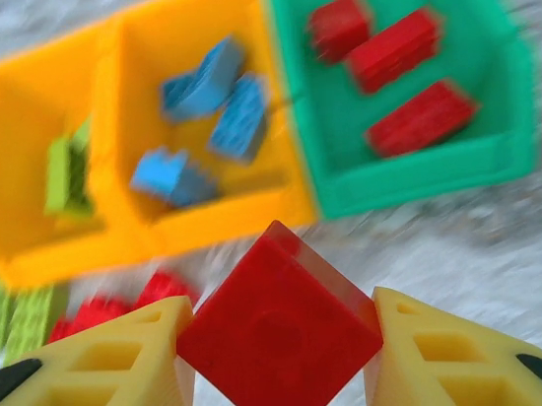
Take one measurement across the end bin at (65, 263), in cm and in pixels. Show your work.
Actual span ~ 17.9 cm
Opposite edges: (19, 54), (55, 279)
Span in pixels = sqrt((55 - 19)**2 + (279 - 54)**2) = 228 px
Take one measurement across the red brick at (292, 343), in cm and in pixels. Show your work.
Actual span ~ 3.2 cm
Opposite edges: (223, 284), (342, 386)
Span in pixels = sqrt((342 - 223)**2 + (386 - 284)**2) = 157 px
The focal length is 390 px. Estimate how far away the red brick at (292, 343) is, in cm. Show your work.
Depth = focal length * actual span / span in pixels = 390 * 3.2 / 157 = 7.9 cm
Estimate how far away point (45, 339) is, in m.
0.28
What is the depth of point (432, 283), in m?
0.23
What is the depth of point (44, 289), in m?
0.29
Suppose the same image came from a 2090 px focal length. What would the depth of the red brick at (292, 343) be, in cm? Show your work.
Depth = focal length * actual span / span in pixels = 2090 * 3.2 / 157 = 42.6 cm
